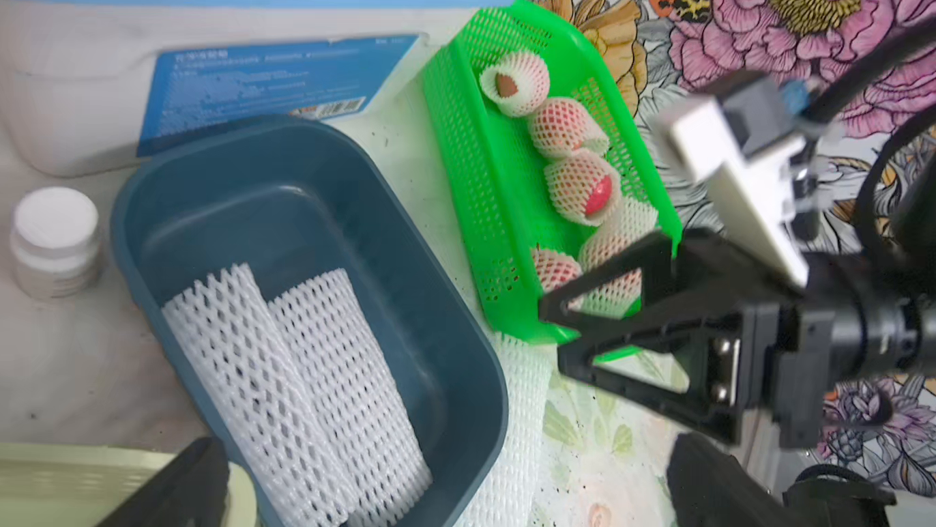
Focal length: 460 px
* **L/R of the blue tub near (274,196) w.r.t. gripper:** Left
* **gripper line to the blue rectangular label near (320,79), vertical (wrist cam):** Up by 16 mm
* **left or right from the fingertips to the green basket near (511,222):** Right
* **the blue rectangular label side relative to gripper (left/right):** Left
* **remaining stroke from the gripper tips to the green basket:** 254 mm
* **the blue rectangular label camera distance:** 323 mm
